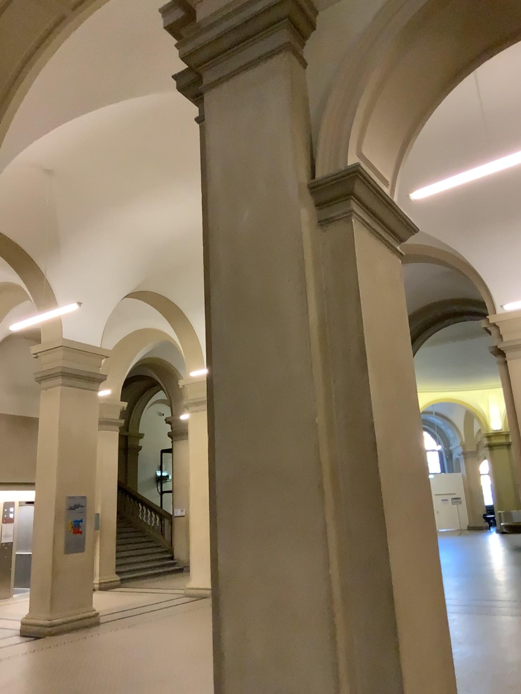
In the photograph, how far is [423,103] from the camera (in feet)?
10.5

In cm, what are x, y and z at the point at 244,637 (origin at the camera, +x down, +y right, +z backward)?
(122, -6, -236)

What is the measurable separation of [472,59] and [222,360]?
215 cm

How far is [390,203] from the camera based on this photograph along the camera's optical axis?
316 centimetres

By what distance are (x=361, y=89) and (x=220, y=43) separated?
854mm

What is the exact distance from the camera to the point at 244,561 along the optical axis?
244 cm

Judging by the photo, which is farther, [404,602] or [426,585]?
[426,585]

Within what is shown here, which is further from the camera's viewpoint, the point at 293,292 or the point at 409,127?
the point at 409,127

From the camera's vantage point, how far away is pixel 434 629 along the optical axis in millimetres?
2578

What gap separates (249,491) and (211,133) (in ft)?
6.18

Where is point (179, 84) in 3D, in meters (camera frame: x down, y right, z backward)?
(-1.52, -0.48, -3.43)

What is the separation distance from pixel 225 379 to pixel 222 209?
34.9 inches

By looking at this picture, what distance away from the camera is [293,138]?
9.31 feet

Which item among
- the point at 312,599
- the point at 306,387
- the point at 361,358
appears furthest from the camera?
the point at 361,358

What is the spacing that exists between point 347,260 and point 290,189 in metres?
0.44

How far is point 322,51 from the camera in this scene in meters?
3.01

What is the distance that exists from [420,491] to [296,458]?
0.67 metres

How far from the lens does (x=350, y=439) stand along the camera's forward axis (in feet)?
8.12

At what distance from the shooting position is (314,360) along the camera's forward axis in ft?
8.07

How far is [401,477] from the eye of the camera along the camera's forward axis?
2.53 m

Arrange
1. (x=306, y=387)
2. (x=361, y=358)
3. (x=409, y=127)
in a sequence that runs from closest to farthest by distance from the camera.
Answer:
(x=306, y=387), (x=361, y=358), (x=409, y=127)

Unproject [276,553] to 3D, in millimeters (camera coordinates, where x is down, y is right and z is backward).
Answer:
(873, 71, -2355)
